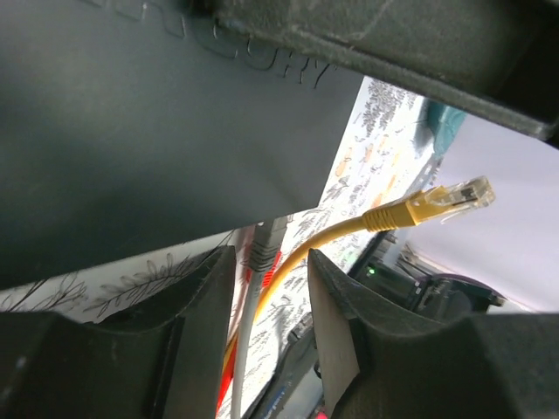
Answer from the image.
From the lens, point (222, 351) is about 11.6 centimetres away.
The camera depth at point (448, 78) is 7.6 centimetres.
Taking depth into account, point (448, 78) and point (387, 199) are 32.3 centimetres apart.
